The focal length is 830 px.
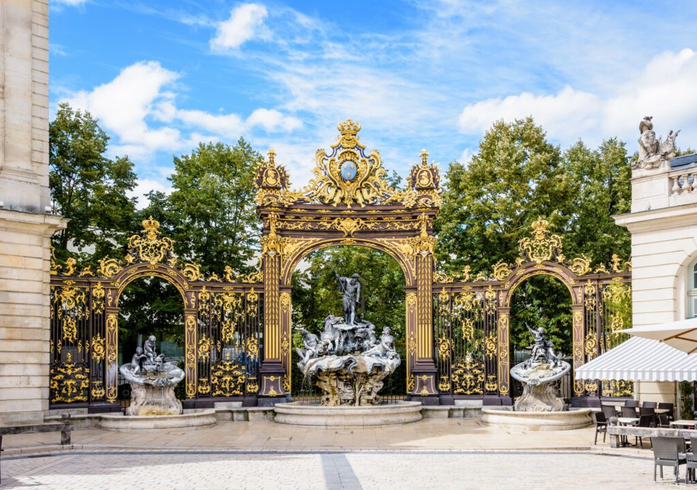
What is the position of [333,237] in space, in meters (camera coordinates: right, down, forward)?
(-0.42, -0.22, 23.06)

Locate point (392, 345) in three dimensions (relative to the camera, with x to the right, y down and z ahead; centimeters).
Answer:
(112, 258, 2134)

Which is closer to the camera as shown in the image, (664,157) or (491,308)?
(664,157)

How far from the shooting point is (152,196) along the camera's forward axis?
2996 cm

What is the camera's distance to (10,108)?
1882cm

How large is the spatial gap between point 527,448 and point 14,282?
11.6 metres

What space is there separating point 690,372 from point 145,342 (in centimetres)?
1239

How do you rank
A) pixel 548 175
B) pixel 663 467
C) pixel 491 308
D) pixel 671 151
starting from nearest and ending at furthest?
pixel 663 467 < pixel 671 151 < pixel 491 308 < pixel 548 175

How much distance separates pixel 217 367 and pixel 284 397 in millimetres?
1936

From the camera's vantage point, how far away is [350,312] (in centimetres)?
2188

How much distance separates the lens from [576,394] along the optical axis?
814 inches

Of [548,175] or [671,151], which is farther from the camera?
[548,175]

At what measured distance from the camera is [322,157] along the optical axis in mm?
23219

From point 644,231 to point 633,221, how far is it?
13.4 inches

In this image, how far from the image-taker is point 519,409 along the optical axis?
65.0 ft

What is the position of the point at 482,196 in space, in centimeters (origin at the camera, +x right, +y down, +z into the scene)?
(486, -174, 3008)

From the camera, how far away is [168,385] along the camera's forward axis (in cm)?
1986

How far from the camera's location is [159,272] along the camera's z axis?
2172 cm

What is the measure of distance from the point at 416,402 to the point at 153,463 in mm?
8906

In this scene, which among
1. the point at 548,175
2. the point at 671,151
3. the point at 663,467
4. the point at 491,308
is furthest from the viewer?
the point at 548,175

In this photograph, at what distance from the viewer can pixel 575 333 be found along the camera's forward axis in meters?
21.1

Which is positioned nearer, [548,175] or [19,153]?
[19,153]

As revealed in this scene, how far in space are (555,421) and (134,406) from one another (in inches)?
386
